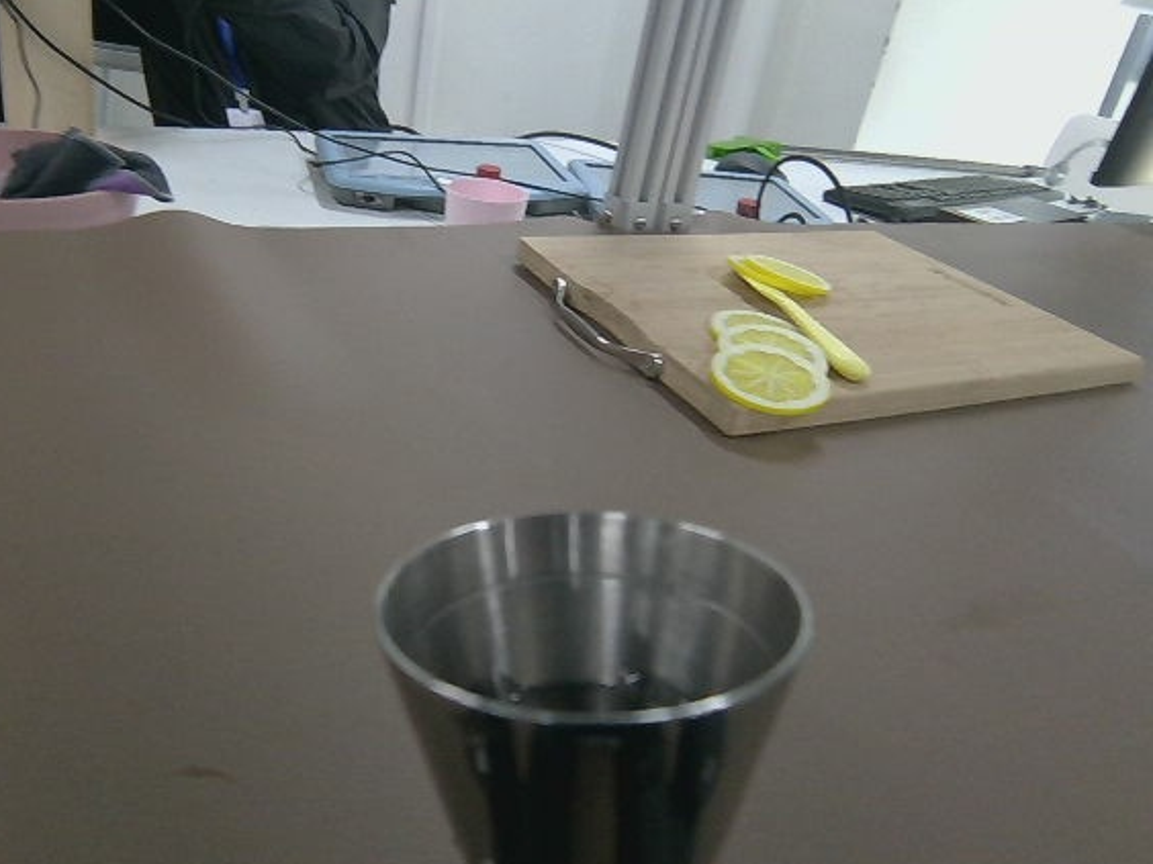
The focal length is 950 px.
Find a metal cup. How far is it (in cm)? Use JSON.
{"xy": [591, 664], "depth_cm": 12.5}
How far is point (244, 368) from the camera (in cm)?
45.4
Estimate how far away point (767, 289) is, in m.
0.580
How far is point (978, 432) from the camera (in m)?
0.505
